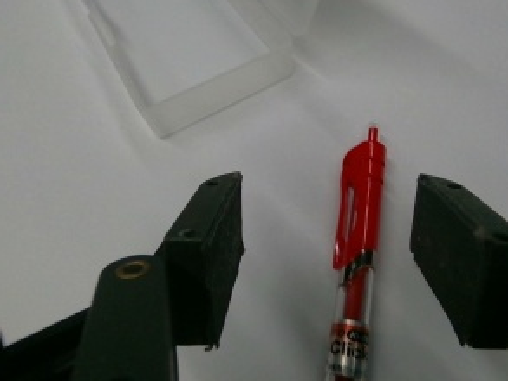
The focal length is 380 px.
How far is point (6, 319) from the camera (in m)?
0.130
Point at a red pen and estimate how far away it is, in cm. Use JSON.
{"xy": [363, 163], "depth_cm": 14.2}
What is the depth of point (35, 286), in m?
0.136
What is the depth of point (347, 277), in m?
0.123
